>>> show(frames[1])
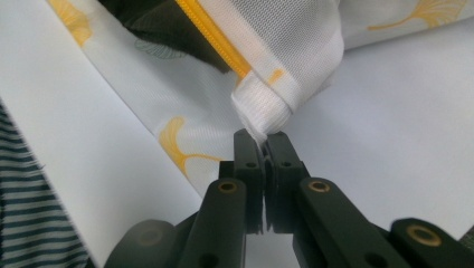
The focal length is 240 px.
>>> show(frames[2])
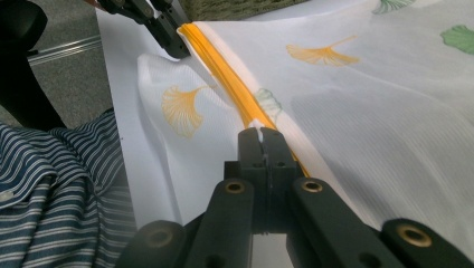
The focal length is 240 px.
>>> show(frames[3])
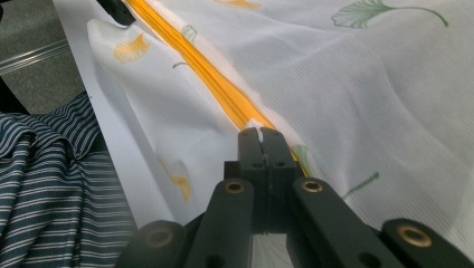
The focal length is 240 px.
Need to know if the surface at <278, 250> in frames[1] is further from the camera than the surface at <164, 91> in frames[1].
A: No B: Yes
A
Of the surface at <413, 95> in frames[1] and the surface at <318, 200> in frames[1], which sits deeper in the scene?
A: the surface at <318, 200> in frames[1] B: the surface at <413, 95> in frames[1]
B
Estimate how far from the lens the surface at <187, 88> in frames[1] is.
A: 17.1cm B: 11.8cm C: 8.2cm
A
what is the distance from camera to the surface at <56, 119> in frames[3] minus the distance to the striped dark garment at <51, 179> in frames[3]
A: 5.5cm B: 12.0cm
B
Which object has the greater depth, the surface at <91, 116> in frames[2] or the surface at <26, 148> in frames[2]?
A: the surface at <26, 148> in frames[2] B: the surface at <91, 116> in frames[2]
B
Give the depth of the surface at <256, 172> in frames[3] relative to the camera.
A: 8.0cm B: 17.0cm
A
